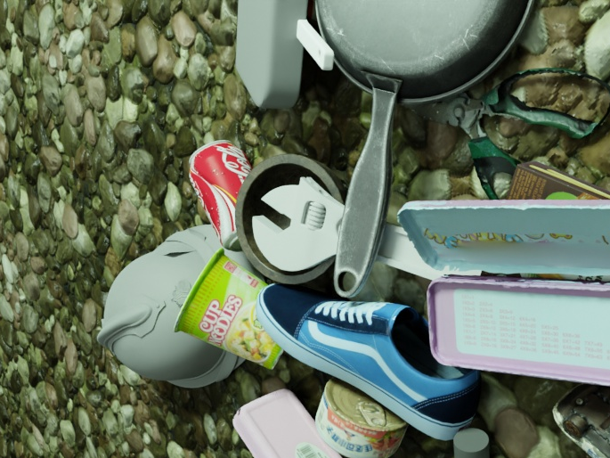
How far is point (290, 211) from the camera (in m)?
0.76
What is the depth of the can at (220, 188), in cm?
85.1
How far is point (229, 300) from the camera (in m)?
0.79
